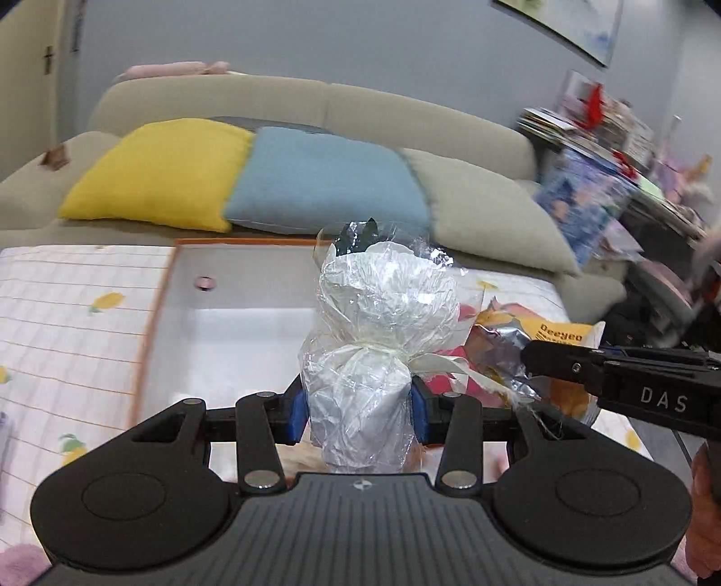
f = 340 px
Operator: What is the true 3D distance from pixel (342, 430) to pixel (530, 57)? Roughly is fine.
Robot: 1781mm
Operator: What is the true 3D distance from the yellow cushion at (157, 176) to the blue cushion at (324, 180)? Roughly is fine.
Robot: 337mm
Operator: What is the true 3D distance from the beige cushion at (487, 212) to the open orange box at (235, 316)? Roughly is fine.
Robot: 567mm
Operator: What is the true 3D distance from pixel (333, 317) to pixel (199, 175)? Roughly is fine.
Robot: 572mm
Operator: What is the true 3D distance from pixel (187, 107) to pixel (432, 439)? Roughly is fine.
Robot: 1314mm
